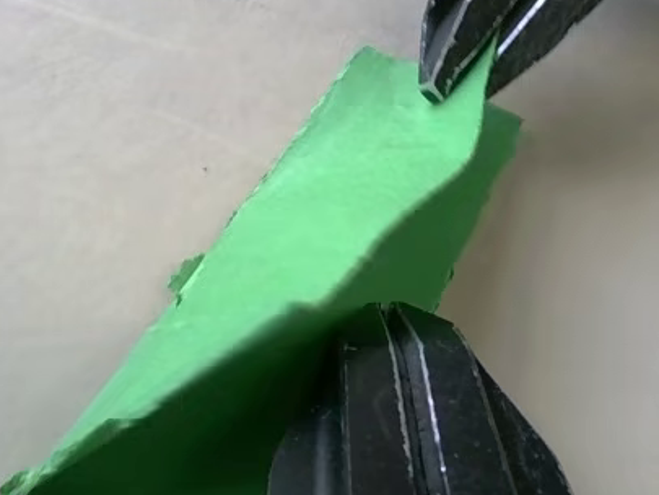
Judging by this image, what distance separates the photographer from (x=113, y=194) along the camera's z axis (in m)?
0.115

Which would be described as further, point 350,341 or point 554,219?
point 554,219

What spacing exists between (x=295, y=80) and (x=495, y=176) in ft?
0.148

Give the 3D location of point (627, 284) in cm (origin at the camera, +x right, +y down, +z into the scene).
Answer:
(5.6, 0.7, 12.0)

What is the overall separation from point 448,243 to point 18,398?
0.072 meters

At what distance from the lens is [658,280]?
122mm

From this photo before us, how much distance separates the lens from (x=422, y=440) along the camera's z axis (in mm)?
63

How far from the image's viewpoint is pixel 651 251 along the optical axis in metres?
0.124

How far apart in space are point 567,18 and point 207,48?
7.0cm

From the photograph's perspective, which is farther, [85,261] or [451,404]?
[85,261]

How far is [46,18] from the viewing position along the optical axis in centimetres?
13.2

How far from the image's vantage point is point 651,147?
0.136 m

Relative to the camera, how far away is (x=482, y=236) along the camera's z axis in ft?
0.381

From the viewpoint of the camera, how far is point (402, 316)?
8.3 cm

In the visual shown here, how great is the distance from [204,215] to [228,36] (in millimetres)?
45

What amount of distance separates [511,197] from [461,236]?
1.7 centimetres

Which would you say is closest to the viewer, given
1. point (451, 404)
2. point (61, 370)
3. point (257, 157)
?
point (451, 404)

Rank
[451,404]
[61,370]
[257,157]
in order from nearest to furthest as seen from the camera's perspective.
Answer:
[451,404] → [61,370] → [257,157]

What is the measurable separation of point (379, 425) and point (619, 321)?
0.235ft

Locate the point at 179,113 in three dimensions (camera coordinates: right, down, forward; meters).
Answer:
(-0.029, -0.026, 0.126)

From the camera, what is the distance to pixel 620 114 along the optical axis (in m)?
0.138

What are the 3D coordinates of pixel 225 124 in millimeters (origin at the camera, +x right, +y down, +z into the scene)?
(-20, -24, 126)

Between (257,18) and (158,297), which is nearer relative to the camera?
(158,297)
